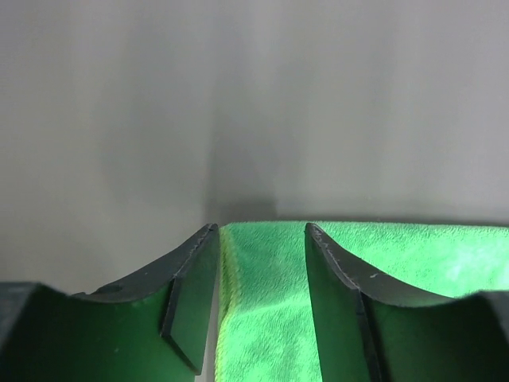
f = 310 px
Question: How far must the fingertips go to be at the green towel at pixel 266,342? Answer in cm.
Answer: ~7.6 cm

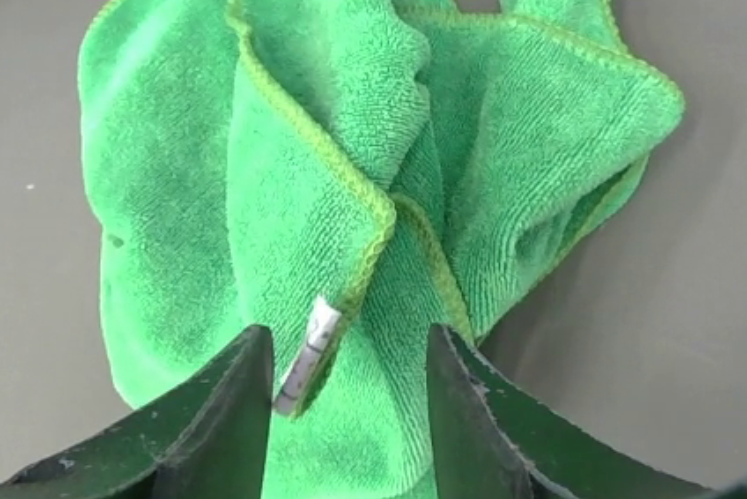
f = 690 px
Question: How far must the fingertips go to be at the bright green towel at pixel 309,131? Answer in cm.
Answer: ~5.6 cm

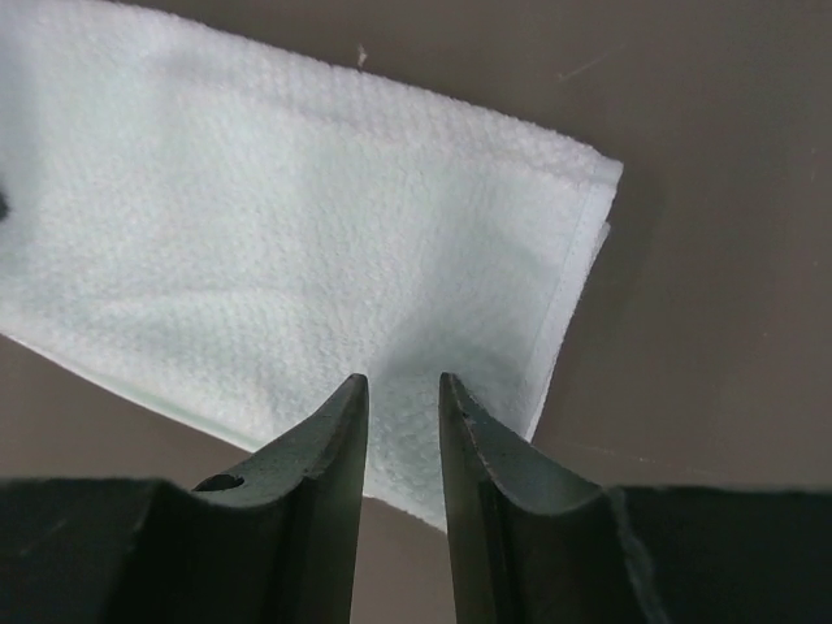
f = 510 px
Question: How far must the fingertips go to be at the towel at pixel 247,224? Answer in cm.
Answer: ~7.6 cm

